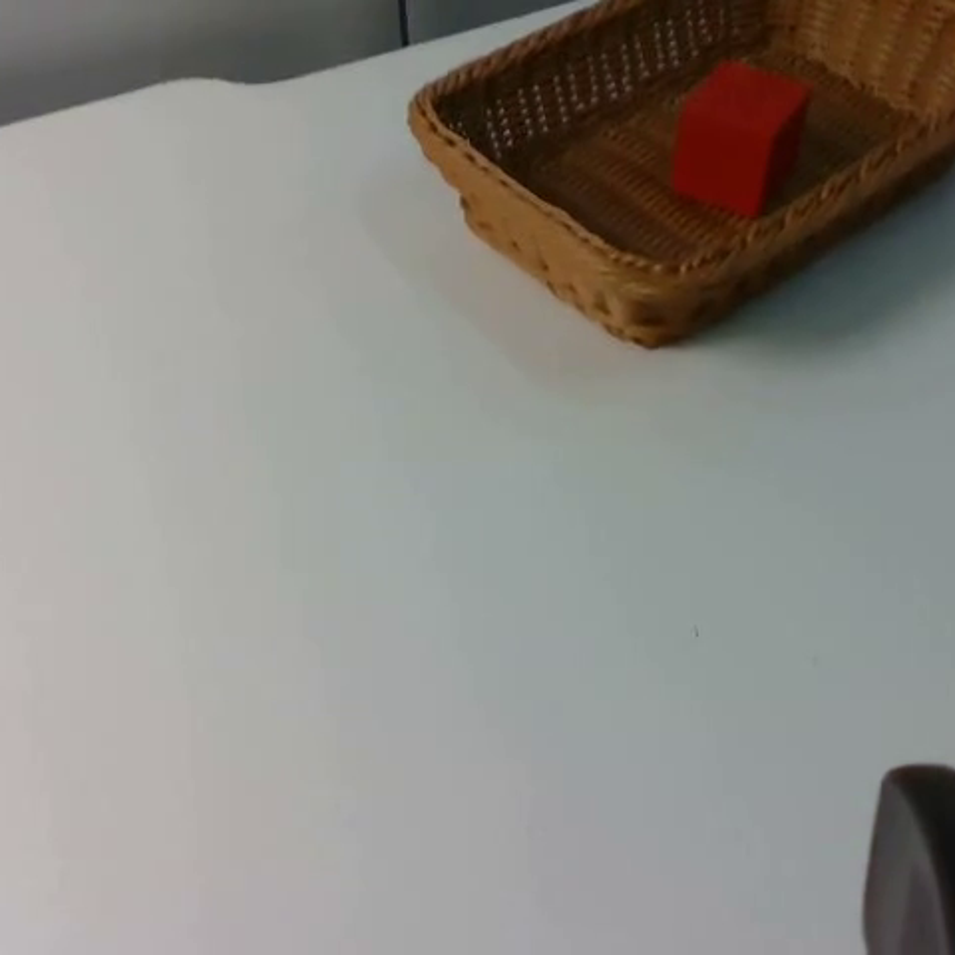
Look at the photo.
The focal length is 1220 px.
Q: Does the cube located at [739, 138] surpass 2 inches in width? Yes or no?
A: yes
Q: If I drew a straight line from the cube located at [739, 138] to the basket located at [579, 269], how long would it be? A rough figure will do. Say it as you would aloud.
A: five inches
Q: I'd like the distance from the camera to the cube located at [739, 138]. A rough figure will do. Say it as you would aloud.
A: twenty-three inches
